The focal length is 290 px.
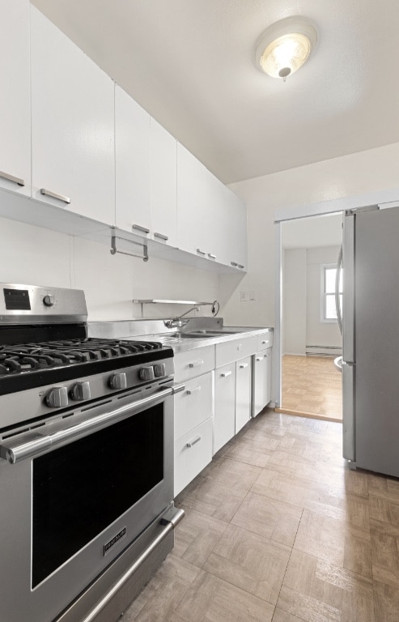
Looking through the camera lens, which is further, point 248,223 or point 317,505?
point 248,223

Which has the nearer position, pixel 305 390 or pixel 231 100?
pixel 231 100

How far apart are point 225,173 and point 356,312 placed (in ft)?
6.39

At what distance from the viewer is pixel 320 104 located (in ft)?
6.45

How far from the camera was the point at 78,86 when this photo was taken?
1.25 metres

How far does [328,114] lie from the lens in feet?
6.81

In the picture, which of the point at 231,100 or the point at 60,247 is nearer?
the point at 60,247

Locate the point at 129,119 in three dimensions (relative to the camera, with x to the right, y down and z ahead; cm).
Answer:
(-37, -101, 152)

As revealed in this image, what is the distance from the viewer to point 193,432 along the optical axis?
5.02 feet

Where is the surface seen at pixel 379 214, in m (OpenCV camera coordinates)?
(1.12, -0.60, 1.79)

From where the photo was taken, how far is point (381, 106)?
6.56 feet

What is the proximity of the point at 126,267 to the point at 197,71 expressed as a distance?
125 cm

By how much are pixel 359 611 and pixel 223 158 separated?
116 inches

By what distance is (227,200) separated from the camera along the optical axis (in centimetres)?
267

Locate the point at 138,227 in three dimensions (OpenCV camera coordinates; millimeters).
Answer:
(-331, -452, 1567)

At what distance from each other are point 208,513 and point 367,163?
2918mm

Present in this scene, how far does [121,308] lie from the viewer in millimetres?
1954

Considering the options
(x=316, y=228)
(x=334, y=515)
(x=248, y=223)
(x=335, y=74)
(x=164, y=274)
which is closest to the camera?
(x=334, y=515)

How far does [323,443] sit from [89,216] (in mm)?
2224

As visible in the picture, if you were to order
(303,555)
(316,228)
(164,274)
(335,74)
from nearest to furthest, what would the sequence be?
(303,555) < (335,74) < (164,274) < (316,228)

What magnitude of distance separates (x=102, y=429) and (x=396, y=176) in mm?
2905

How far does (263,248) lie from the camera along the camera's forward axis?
3.01 meters

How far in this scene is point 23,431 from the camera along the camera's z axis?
668mm
